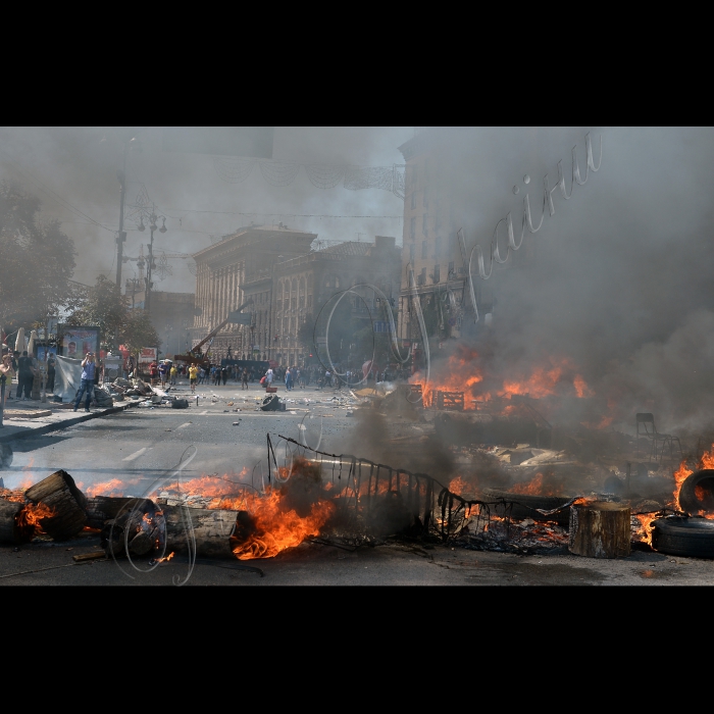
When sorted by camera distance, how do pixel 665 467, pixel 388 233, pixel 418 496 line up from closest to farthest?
pixel 418 496 → pixel 665 467 → pixel 388 233

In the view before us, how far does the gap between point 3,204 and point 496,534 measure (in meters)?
14.3

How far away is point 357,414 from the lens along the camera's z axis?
16375 mm

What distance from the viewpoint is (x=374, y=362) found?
91.5 ft

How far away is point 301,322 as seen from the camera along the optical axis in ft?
118

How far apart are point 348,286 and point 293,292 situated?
3.78 meters

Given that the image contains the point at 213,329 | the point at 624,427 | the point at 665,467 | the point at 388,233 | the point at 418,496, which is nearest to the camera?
the point at 418,496

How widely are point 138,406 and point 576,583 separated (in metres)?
18.3

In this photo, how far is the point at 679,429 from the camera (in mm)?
14086

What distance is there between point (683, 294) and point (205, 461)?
1481 centimetres

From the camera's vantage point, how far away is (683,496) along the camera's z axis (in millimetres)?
7109

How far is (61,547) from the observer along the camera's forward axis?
17.2 feet

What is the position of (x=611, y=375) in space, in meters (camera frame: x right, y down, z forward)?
(6.72, 0.50, 17.78)

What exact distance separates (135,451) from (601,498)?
22.7 feet

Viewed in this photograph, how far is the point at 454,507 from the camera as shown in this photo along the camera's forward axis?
7289 mm

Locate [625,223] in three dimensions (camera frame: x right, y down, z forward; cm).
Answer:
(829, -411, 2078)

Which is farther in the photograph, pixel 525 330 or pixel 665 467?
pixel 525 330

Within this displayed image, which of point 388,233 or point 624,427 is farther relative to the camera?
point 388,233

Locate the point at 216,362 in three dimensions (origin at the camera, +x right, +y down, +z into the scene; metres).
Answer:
(-9.52, 0.38, 45.72)

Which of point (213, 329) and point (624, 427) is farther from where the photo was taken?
point (213, 329)

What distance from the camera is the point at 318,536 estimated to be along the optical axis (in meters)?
5.64

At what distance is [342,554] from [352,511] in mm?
721

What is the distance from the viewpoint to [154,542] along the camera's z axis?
493 centimetres
